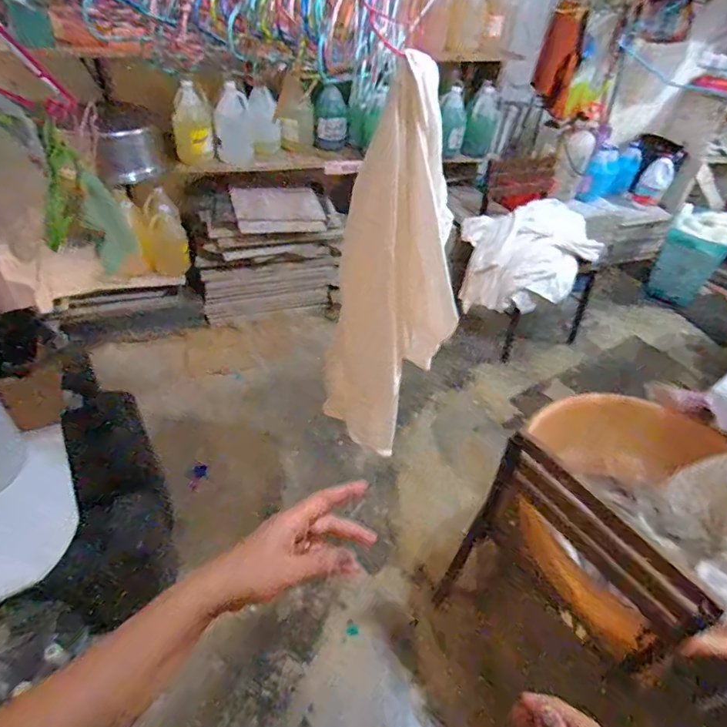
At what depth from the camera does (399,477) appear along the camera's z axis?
5.935 feet

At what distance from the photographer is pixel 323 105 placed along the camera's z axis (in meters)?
2.070

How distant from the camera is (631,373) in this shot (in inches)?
102.26

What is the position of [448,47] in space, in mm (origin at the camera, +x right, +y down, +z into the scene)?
(379, -1408, 2141)

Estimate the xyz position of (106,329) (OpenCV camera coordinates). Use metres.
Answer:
(-1.098, -0.148, 2.075)

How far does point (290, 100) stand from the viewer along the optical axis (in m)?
2.029

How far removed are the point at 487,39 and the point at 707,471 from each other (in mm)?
2016

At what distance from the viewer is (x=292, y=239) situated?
2.279 meters

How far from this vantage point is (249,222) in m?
2.229

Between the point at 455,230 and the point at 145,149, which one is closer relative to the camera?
the point at 145,149

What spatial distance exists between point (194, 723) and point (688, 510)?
1286 mm

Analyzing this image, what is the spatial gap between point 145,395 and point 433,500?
1240mm

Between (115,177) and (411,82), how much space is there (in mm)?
1719

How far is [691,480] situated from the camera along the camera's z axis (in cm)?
115.2

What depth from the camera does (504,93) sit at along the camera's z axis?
2361mm

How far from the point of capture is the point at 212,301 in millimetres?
2242

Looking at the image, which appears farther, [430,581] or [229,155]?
[229,155]

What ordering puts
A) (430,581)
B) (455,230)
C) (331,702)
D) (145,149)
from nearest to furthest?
(331,702) < (430,581) < (145,149) < (455,230)

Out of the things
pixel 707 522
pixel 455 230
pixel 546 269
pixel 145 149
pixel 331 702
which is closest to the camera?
pixel 707 522

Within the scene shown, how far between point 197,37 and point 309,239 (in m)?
1.574

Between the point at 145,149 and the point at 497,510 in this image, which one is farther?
the point at 145,149

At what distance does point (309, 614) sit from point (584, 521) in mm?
841

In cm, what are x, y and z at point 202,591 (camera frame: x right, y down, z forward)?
(-13.4, 18.9, 41.0)
